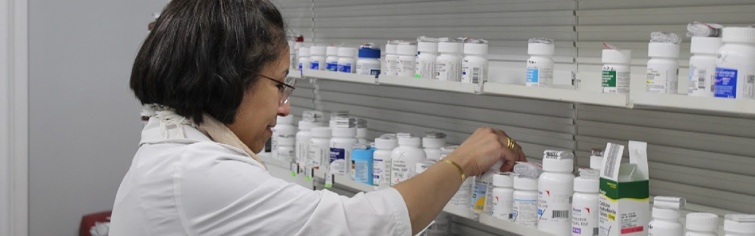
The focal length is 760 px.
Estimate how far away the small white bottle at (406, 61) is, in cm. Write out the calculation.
Endpoints: (407, 41), (405, 77)
Real size ≈ 12.2 cm
Size in the image = √((407 − 405)² + (77 − 41)²) = 36 px
Distance from the camera = focal length × real size ÷ size in the image = 760 × 12.2 ÷ 36 = 257.6 cm
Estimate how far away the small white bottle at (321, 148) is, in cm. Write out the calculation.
Endpoints: (321, 127), (316, 169)
Real size ≈ 17.4 cm
Size in the image = √((321 − 316)² + (169 − 127)²) = 42 px
Distance from the camera = focal length × real size ÷ size in the image = 760 × 17.4 ÷ 42 = 314.9 cm
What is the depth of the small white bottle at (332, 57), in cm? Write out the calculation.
Endpoints: (332, 45), (331, 71)
Real size ≈ 10.2 cm
Size in the image = √((332 − 331)² + (71 − 45)²) = 26 px
Distance from the camera = focal length × real size ÷ size in the image = 760 × 10.2 ÷ 26 = 298.2 cm
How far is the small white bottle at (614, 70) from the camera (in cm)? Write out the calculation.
Endpoints: (616, 49), (615, 93)
Real size ≈ 10.8 cm
Size in the image = √((616 − 615)² + (93 − 49)²) = 44 px
Distance from the camera = focal length × real size ÷ size in the image = 760 × 10.8 ÷ 44 = 186.5 cm
